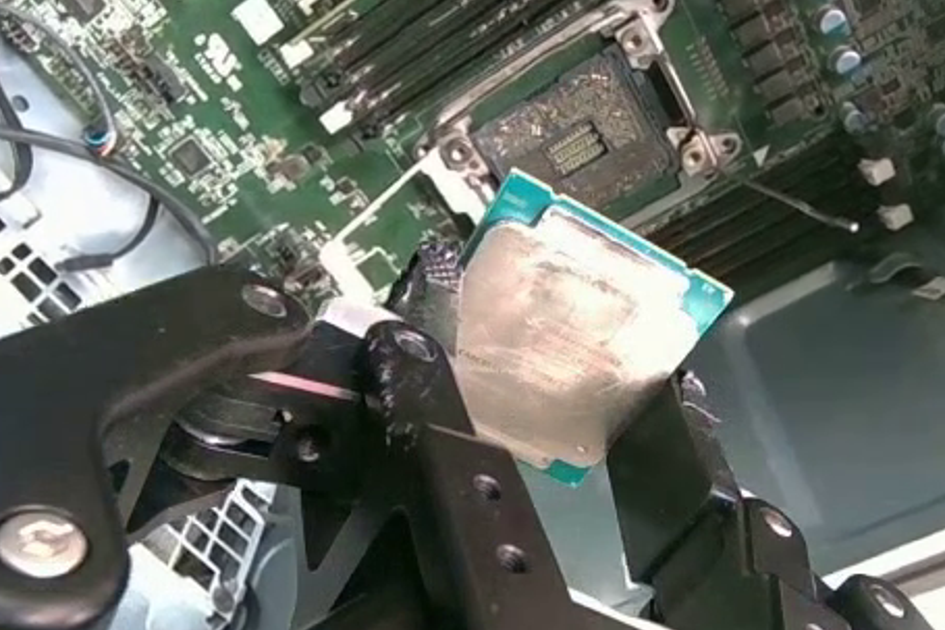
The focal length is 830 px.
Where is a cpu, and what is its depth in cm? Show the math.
Pixel: (584, 333)
Edge pixels: (461, 278), (648, 386)
Size in pixels = √((648 - 461)² + (386 - 278)²) = 216 px
Real size ≈ 3.9 cm
Distance = focal length · real size / size in pixels = 830 · 3.9 / 216 = 15.0 cm
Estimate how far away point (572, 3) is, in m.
0.268
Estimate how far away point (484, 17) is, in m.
0.270
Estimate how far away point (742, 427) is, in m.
0.286
